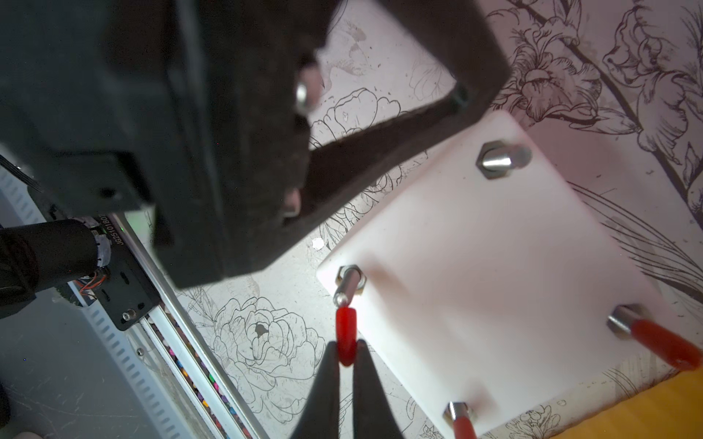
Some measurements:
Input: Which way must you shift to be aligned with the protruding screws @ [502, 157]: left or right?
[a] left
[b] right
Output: b
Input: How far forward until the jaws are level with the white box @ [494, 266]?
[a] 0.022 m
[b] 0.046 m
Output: a
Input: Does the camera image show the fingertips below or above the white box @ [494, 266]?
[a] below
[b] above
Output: a
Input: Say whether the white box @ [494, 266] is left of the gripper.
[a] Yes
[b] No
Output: b
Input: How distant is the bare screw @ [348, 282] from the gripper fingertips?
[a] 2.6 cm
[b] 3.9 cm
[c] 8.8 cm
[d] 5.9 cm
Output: a
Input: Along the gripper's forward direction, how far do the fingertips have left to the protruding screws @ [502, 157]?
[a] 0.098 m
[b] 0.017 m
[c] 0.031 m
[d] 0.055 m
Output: c
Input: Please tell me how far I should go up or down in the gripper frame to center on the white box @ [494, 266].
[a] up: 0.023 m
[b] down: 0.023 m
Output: a
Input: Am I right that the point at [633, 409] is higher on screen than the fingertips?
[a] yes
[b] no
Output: b
